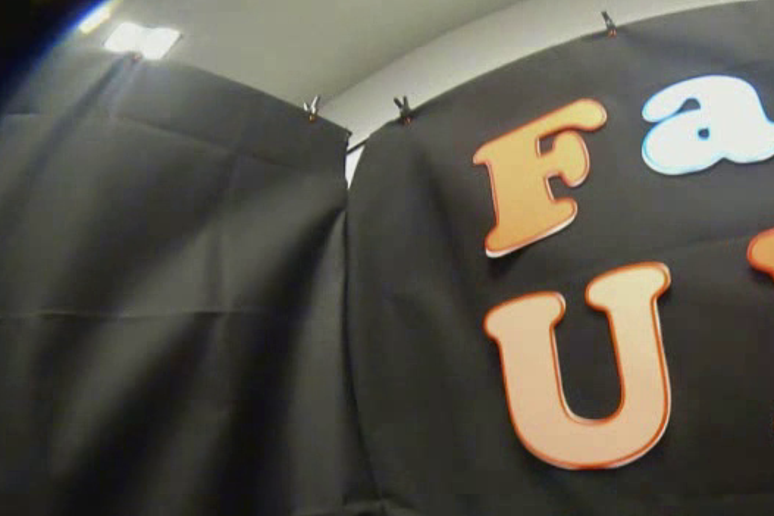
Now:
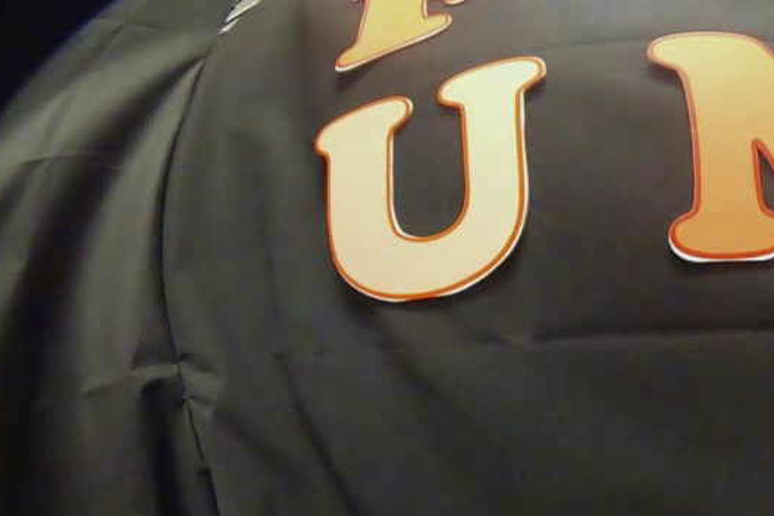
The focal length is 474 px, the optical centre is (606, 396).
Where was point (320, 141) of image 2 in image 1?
[488, 325]
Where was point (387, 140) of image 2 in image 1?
[548, 333]
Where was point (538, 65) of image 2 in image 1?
[663, 272]
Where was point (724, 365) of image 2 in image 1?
out of view
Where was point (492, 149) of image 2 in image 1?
[638, 353]
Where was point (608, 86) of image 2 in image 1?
[721, 287]
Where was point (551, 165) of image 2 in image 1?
[683, 363]
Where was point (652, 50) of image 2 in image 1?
[752, 252]
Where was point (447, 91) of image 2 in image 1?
[592, 293]
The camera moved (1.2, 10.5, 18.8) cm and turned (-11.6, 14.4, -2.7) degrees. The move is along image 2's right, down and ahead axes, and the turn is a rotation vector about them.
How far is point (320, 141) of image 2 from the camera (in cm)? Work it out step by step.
Same point in image 1: (488, 325)
Lens distortion: too large to triangulate
Estimated depth: about 47.4 cm
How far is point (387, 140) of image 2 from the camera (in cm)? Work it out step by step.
Same point in image 1: (548, 333)
Lens distortion: too large to triangulate
Estimated depth: about 46.5 cm
